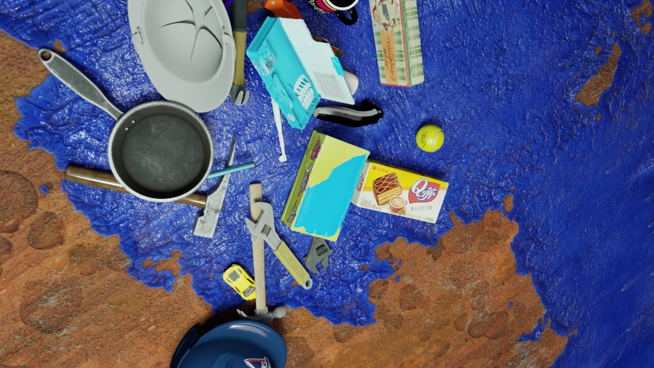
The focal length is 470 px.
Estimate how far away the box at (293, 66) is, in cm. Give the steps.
Edges: (266, 17), (316, 105)
True span ≈ 19.2 cm
Span in pixels = √((316 - 266)² + (105 - 17)²) = 101 px
Depth = focal length · true span / span in pixels = 470 · 19.2 / 101 = 89.3 cm
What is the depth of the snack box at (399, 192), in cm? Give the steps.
Edges: (358, 182), (442, 204)
True span ≈ 20.9 cm
Span in pixels = √((442 - 358)² + (204 - 182)²) = 87 px
Depth = focal length · true span / span in pixels = 470 · 20.9 / 87 = 112.9 cm
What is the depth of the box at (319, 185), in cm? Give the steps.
Edges: (342, 140), (306, 234)
True span ≈ 22.1 cm
Span in pixels = √((342 - 306)² + (234 - 140)²) = 101 px
Depth = focal length · true span / span in pixels = 470 · 22.1 / 101 = 102.8 cm
